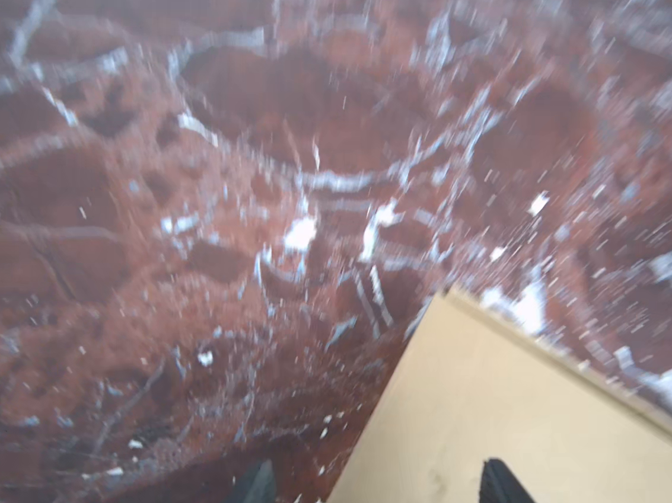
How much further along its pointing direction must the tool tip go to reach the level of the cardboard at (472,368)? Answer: 63 millimetres.
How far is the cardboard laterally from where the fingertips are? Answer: Right: 38 millimetres.
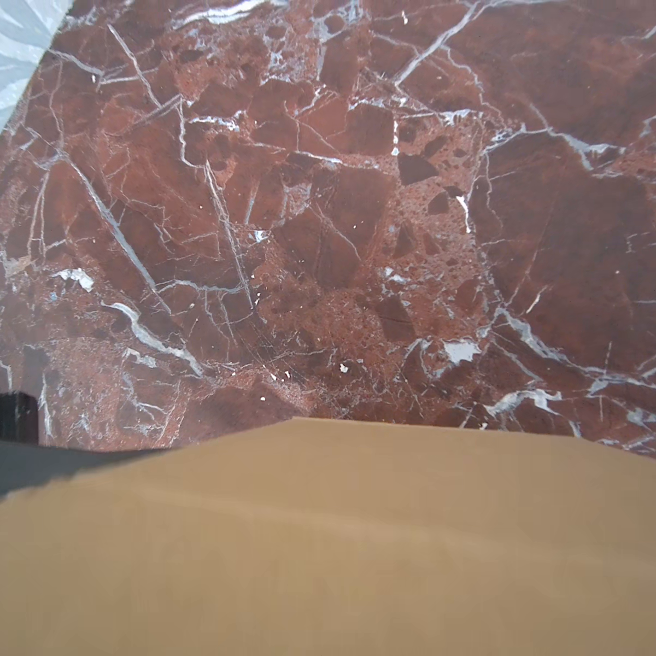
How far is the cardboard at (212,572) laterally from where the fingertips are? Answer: Left: 12 millimetres.
